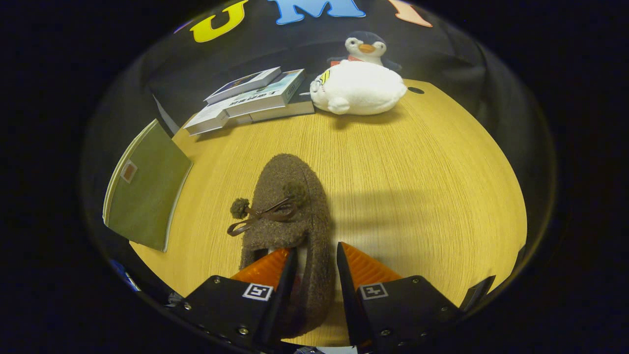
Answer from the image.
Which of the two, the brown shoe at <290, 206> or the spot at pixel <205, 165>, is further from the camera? Farther: the spot at pixel <205, 165>
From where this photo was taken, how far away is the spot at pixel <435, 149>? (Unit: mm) Looks like 218 millimetres.
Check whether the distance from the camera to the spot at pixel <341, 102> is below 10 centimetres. No
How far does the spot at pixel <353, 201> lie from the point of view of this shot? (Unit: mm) 201 millimetres from the camera.
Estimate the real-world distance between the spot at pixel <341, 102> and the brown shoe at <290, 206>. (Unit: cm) They're about 22.1 centimetres apart.
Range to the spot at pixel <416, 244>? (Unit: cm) 15.3 centimetres from the camera.
